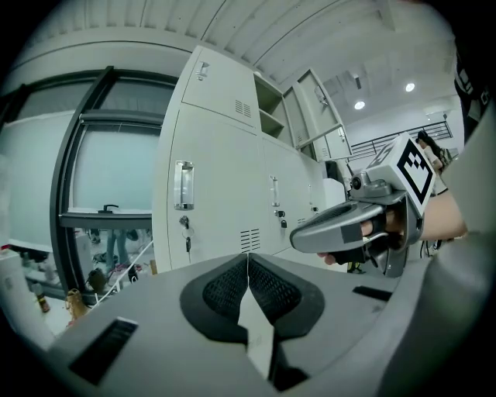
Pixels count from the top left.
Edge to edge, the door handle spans 4.3 centimetres.
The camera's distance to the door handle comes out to 23.9 centimetres.
